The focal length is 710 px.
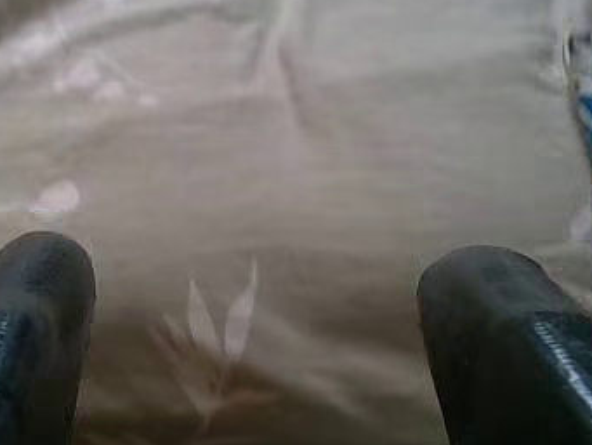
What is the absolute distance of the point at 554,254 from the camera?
0.973 feet

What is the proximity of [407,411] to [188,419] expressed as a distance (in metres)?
0.091

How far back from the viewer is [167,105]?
33.9 cm

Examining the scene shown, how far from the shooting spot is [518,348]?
0.246 ft

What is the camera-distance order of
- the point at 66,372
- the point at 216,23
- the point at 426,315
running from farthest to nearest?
the point at 216,23 > the point at 426,315 > the point at 66,372

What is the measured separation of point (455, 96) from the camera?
0.335 metres

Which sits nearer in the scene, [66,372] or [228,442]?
[66,372]

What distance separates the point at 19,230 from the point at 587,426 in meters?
0.284

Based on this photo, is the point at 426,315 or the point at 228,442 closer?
the point at 426,315

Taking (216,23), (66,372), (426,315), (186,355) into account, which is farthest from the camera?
(216,23)

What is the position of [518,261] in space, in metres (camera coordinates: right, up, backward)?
(0.028, -0.005, -0.095)

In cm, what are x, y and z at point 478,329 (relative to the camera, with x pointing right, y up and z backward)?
(2.1, -1.3, -8.5)

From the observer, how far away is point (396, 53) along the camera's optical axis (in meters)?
0.351

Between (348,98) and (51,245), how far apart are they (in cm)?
26.1

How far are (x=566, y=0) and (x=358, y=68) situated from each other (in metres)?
0.109

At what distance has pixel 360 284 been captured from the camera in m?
0.295

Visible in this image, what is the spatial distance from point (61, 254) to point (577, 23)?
12.92 inches

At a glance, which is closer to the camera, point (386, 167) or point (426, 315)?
point (426, 315)

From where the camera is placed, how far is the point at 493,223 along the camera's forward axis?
0.302 m

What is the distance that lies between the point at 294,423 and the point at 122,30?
21.9 centimetres

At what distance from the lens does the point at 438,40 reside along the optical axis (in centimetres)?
35.4

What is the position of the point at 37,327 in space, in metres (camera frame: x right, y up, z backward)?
(-0.026, -0.011, -0.069)

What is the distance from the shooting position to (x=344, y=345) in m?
0.292
